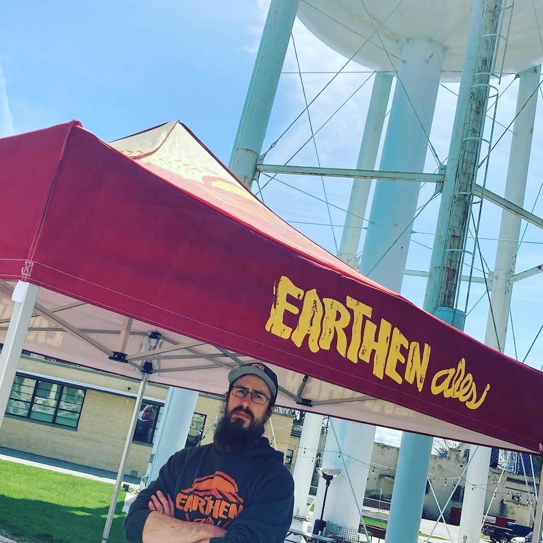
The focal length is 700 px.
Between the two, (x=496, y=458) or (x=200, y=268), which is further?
(x=496, y=458)

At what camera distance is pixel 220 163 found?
4.72 metres

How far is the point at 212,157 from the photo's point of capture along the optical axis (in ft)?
15.4

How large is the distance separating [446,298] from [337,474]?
20.7ft

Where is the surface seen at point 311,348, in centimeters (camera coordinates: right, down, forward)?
(17, 32, 294)

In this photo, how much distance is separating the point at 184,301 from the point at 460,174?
29.1 feet

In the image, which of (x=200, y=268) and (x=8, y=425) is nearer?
(x=200, y=268)

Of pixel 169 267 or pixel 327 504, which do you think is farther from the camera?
pixel 327 504

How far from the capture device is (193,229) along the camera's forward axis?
105 inches

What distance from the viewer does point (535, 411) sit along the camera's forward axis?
4.07 meters

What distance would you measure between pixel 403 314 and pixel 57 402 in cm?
2715

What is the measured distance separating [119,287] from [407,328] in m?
1.53

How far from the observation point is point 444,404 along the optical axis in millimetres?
3534

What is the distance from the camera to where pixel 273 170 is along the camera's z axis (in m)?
11.1

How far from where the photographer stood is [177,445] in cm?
1121

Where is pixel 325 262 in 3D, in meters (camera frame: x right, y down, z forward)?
(0.24, -0.04, 3.08)

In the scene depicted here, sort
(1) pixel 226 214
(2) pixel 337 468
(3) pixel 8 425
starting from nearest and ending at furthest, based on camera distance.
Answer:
1. (1) pixel 226 214
2. (2) pixel 337 468
3. (3) pixel 8 425

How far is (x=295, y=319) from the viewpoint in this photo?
291 centimetres

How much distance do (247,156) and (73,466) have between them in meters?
19.0

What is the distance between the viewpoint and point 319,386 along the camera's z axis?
5.65 metres

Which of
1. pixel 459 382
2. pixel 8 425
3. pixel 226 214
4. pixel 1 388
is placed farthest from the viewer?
pixel 8 425

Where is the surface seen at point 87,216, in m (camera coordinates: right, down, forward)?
(-0.64, -0.19, 2.41)

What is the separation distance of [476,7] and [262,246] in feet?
33.1
